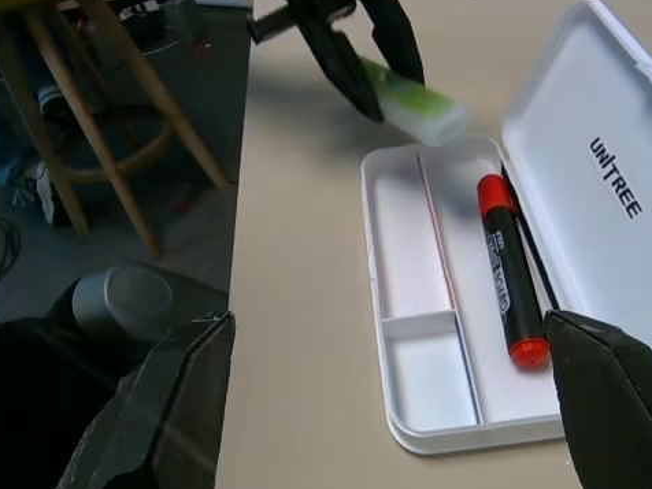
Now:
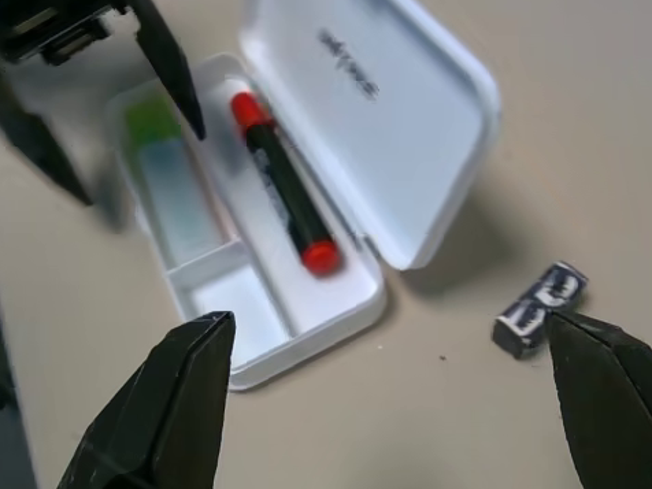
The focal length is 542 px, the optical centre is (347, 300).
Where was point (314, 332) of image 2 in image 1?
[507, 424]
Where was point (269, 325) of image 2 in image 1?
[460, 400]
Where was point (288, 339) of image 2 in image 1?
[477, 421]
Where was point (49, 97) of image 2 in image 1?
[320, 137]
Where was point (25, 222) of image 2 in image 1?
[271, 236]
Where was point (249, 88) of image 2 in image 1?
[499, 173]
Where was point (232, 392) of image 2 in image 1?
[408, 452]
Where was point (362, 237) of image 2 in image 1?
hidden
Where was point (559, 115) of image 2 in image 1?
out of view
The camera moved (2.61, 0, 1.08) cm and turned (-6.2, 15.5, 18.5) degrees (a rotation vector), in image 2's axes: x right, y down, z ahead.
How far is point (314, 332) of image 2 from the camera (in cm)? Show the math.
In image 1: (507, 424)
Lens distortion: small
Corrected for the turn = (507, 424) rotated by (6.2, -15.5, -18.5) degrees = (377, 329)
Parallax in x = 377 - 314 = 63 px
Pixels from centre = 377 - 347 = 30 px
Depth = (focal length × move right - pixels from centre × move ahead) / parallax = (542 × 2.61 - 30 × 1.08) / 63 = (1414.62 - 32.4) / 63 = 1382.22 / 63 = 21.9 cm
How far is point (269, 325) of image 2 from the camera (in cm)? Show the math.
In image 1: (460, 400)
Lens distortion: small
Corrected for the turn = (460, 400) rotated by (6.2, -15.5, -18.5) degrees = (329, 323)
Parallax in x = 329 - 269 = 60 px
Pixels from centre = 329 - 347 = -18 px
Depth = (focal length × move right - pixels from centre × move ahead) / parallax = (542 × 2.61 - (-18) × 1.08) / 60 = (1414.62 - (-19.44)) / 60 = 1434.06 / 60 = 23.9 cm
